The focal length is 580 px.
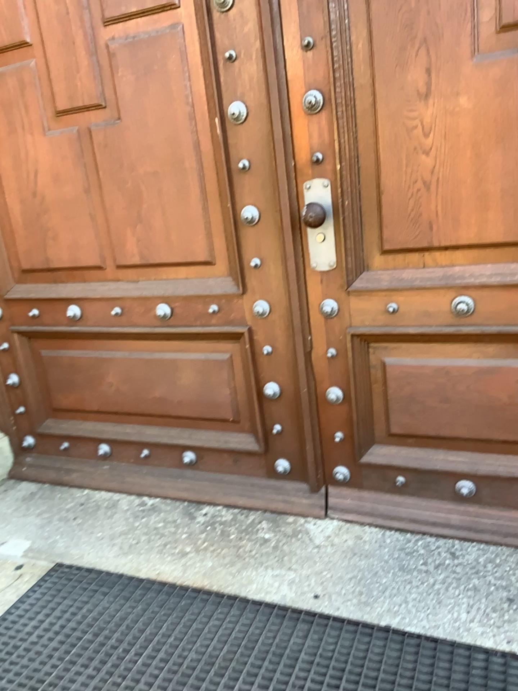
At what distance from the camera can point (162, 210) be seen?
1954 mm

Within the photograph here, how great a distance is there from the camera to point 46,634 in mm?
1640

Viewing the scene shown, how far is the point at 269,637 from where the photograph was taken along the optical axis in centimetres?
154

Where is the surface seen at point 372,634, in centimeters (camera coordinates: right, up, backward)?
(30, -77, -151)

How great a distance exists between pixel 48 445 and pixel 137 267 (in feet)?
3.19

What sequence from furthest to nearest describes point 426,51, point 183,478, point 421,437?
point 183,478
point 421,437
point 426,51

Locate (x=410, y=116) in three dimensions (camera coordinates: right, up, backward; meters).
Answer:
(0.41, 0.60, -1.57)

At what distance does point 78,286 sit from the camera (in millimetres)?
2193

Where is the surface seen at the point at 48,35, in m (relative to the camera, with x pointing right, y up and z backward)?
(-0.69, 1.00, -1.91)

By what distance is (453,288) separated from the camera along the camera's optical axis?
5.45 feet

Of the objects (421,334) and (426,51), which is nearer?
(426,51)

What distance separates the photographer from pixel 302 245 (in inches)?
70.4

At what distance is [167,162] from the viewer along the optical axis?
1.89m

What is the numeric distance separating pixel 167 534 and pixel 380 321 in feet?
3.42

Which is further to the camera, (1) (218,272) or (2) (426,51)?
(1) (218,272)

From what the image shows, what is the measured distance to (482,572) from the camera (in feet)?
5.49

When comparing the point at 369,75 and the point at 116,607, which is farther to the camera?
the point at 116,607

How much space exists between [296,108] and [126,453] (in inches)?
57.9

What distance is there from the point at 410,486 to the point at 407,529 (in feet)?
0.45

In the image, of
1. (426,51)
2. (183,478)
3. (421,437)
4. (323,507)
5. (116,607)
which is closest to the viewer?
(426,51)

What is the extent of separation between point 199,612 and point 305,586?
31 centimetres

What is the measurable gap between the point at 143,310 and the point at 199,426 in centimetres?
48

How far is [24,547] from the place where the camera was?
205 centimetres
